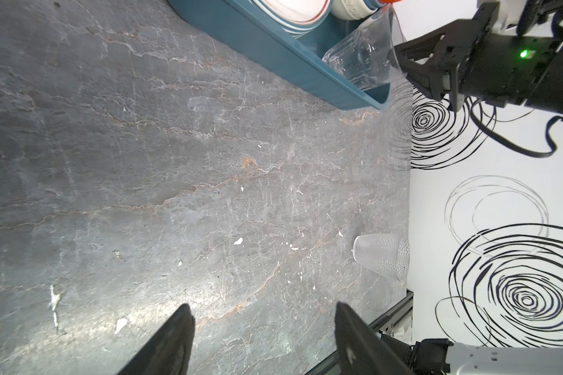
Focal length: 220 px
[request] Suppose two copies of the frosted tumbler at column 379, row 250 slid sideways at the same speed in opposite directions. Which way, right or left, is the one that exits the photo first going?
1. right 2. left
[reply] 1. right
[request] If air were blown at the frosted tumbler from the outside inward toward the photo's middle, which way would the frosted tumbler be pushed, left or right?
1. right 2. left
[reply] 2. left
